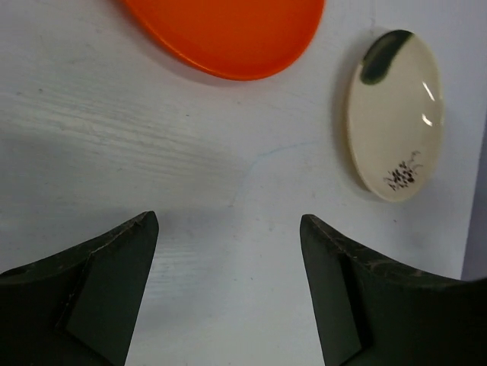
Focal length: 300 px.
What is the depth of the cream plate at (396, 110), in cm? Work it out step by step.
Real size ≈ 15.4 cm
Opposite edges: (390, 200), (400, 31)
Size in the image = sqrt((400 - 390)^2 + (200 - 31)^2) = 169 px
Distance from the camera = focal length * real size / size in the image = 300 * 15.4 / 169 = 27.3 cm
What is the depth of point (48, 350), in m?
0.071
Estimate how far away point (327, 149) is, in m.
0.247
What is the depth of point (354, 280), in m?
0.079
